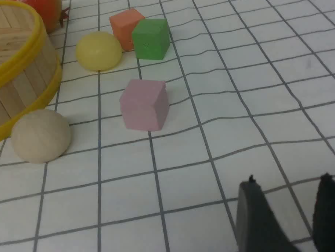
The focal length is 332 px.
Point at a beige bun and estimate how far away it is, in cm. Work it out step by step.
Position in the image: (41, 136)
Endpoints: (29, 113), (53, 159)
Size in pixels = √((53 − 29)² + (159 − 113)²) = 52 px
True size ≈ 4.9 cm
Distance from the camera = focal length × true size / size in pixels = 332 × 4.9 / 52 = 31.3 cm
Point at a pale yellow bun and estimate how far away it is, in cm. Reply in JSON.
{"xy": [97, 51], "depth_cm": 39.5}
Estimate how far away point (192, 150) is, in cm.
30.0
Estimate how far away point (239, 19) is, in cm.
44.2
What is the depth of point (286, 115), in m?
0.308
